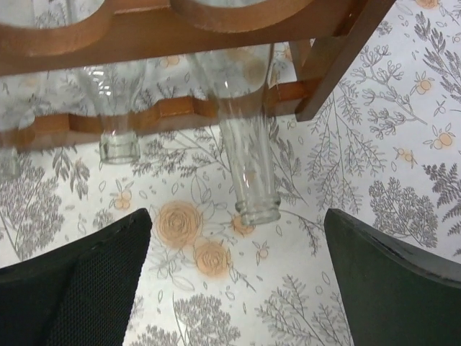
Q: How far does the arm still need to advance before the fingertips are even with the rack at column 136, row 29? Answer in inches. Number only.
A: 2.5
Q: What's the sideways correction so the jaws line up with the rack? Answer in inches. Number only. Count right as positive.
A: -1.9
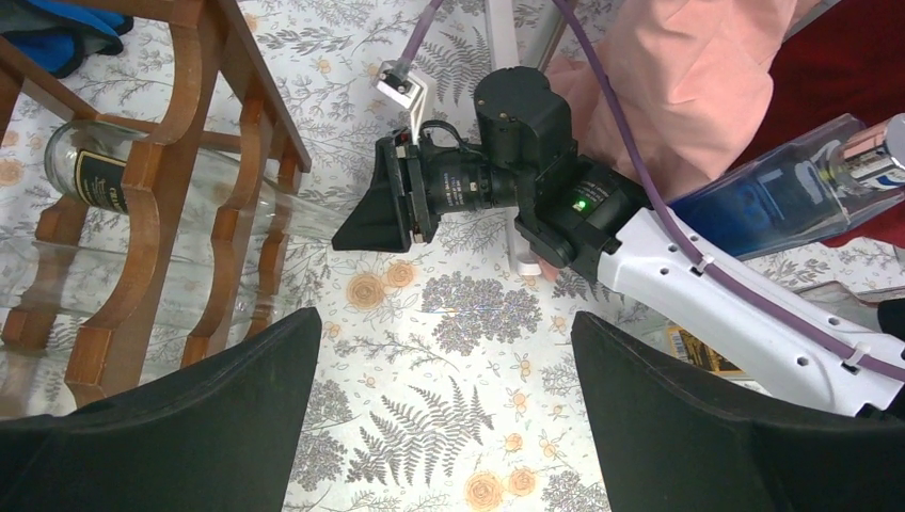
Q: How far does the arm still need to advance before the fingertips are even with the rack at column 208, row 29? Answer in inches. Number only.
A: 7.0
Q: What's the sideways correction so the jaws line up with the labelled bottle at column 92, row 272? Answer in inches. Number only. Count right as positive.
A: -13.4
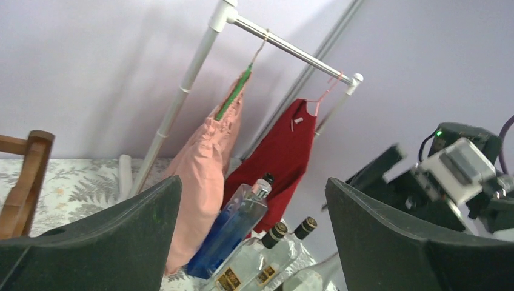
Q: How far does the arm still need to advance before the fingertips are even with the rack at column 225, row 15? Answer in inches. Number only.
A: 14.4
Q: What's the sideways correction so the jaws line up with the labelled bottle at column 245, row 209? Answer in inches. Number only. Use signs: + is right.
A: -1.0
